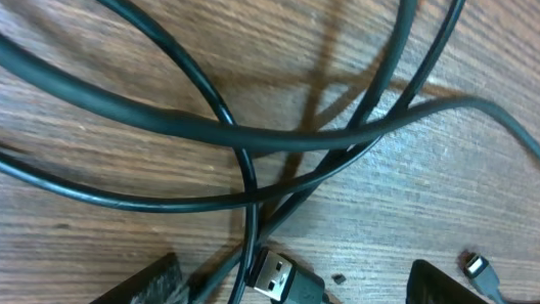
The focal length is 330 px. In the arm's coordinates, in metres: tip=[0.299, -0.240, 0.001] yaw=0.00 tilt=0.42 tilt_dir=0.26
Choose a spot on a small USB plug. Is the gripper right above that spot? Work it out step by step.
Small USB plug: at (284, 280)
Spot straight below the gripper: (278, 249)
Offset right in the picture ≈ 0.001 m
Offset up in the picture ≈ -0.011 m
Picture right, in the arm's axes = (cos(yaw), sin(yaw)) = (cos(0.00), sin(0.00)) = (1.000, 0.000)
Picture up, in the arm's axes = (-sin(yaw), cos(yaw)) = (0.000, 1.000)
Move = offset right × picture right + offset up × picture up = 0.001 × (1.000, 0.000) + (-0.011) × (0.000, 1.000) = (0.001, -0.011) m
Goal = tip + move = (0.299, -0.240) + (0.001, -0.011) = (0.300, -0.251) m
Distance to move = √(0.001² + (-0.011)²) = 0.011 m
Lined up (within 0.02 m)? 0.011 < 0.02, so yes
